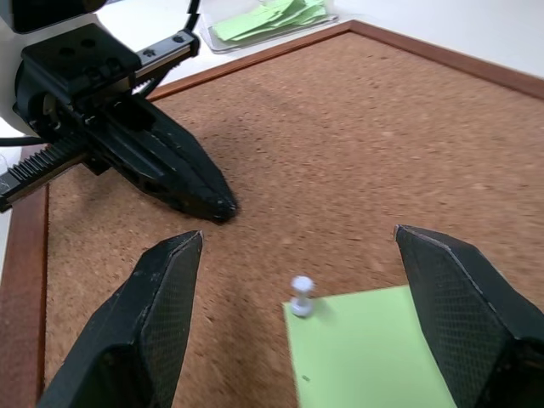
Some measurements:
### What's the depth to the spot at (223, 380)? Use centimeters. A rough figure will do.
10

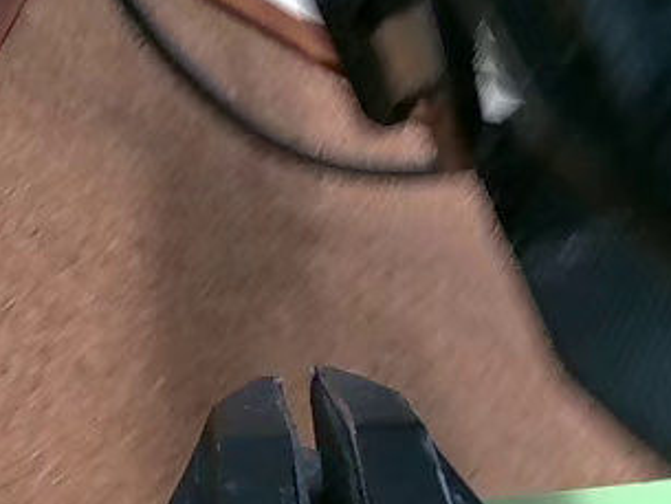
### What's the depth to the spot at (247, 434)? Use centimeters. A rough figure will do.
8

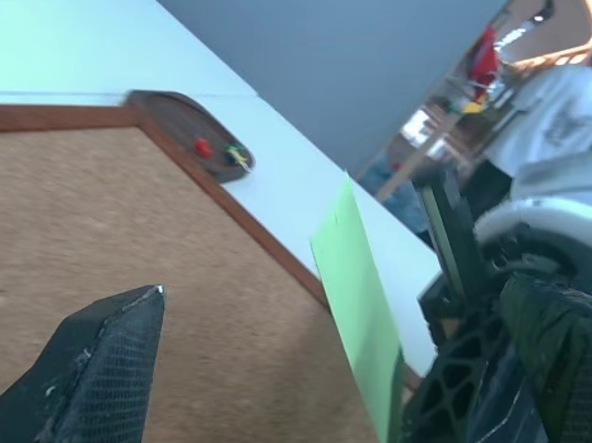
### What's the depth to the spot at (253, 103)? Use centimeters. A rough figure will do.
64

